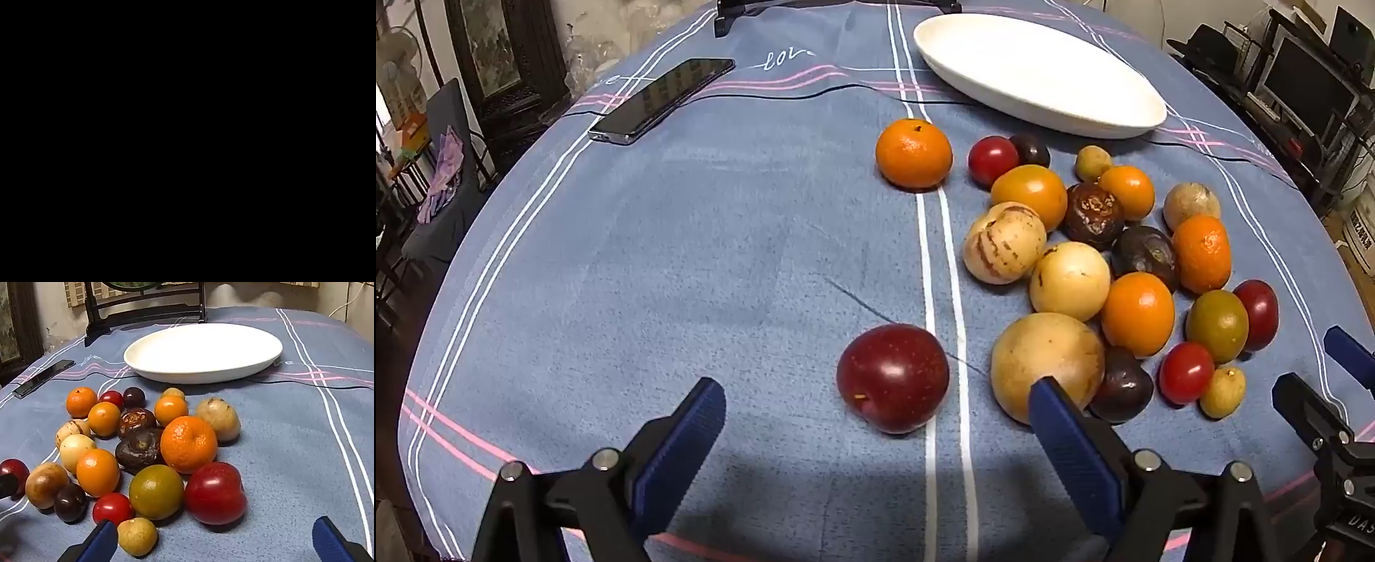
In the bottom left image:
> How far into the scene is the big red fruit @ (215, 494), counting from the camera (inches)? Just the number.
5.4
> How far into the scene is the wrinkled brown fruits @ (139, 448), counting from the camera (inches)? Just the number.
7.5
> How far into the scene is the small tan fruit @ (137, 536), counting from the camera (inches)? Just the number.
5.2
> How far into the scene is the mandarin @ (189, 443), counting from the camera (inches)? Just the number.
6.7
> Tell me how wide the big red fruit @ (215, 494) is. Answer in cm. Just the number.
3.8
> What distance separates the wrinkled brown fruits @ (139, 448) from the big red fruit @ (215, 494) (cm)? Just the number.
8.8
